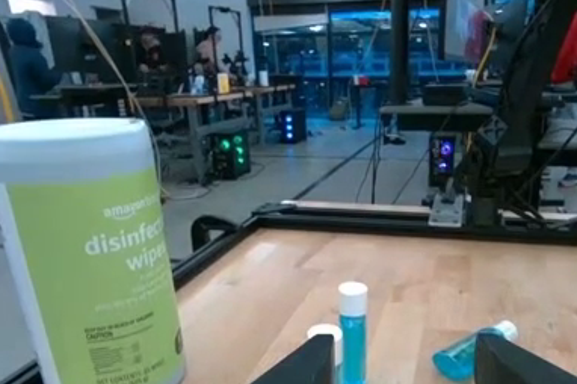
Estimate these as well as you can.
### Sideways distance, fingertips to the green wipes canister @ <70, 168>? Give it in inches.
left: 7.7 inches

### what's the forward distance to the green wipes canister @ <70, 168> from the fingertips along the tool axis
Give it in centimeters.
roughly 21.6 centimeters

